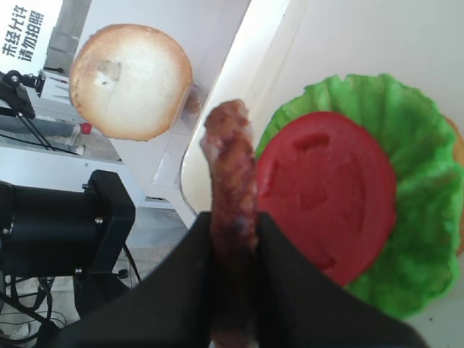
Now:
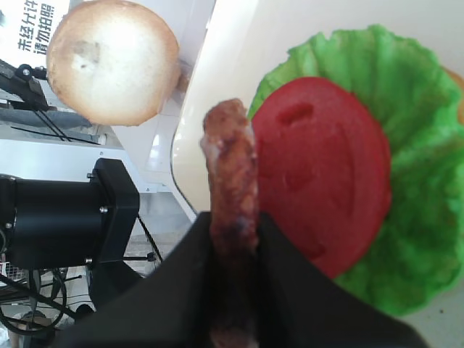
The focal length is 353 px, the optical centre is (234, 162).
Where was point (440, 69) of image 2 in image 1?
[439, 116]
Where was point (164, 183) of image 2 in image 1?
[166, 197]
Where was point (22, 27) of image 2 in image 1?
[8, 32]
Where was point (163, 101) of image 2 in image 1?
[172, 120]
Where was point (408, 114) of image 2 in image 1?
[411, 149]
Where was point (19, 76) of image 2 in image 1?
[7, 82]
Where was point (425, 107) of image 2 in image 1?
[426, 145]
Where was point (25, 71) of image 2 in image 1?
[13, 77]
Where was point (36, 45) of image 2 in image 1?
[21, 51]
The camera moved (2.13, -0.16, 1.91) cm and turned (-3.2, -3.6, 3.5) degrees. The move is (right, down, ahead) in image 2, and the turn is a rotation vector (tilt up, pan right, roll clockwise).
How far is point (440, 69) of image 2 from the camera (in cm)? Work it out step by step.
In image 1: (439, 116)
Lens distortion: small
Corrected for the turn = (439, 116) rotated by (3.2, 3.6, -3.5) degrees = (468, 80)
Disparity in x = 468 − 440 = 28 px
Pixels from centre = 468 − 234 = 234 px
Depth = (focal length × move right − pixels from centre × move ahead) ÷ disparity = (353 × 2.13 − 234 × 1.91) ÷ 28 = (751.89 − 446.94) ÷ 28 = 304.95 ÷ 28 = 10.9 cm
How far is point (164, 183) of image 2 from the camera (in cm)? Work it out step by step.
In image 1: (166, 197)
Lens distortion: small
Corrected for the turn = (166, 197) rotated by (3.2, 3.6, -3.5) degrees = (191, 180)
Disparity in x = 191 − 164 = 27 px
Pixels from centre = 191 − 234 = -43 px
Depth = (focal length × move right − pixels from centre × move ahead) ÷ disparity = (353 × 2.13 − (-43) × 1.91) ÷ 27 = (751.89 − (-82.13)) ÷ 27 = 834.02 ÷ 27 = 30.9 cm
